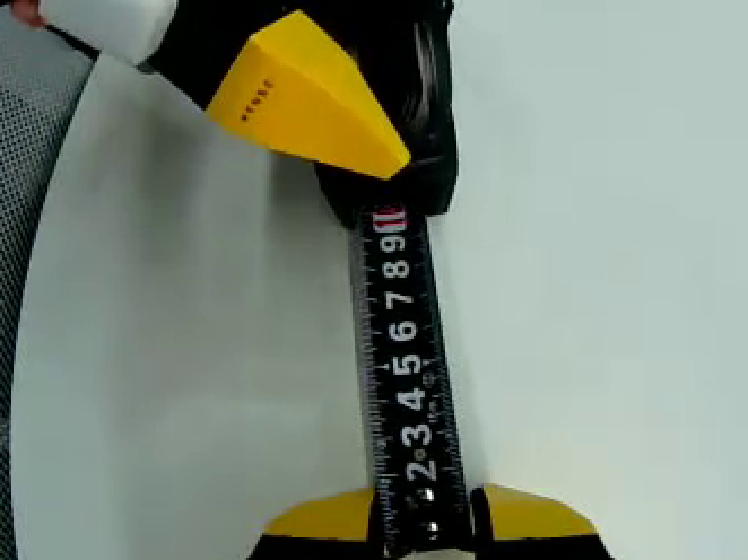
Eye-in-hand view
For the tape measure, is its width over 0.01 m?
=> Yes.
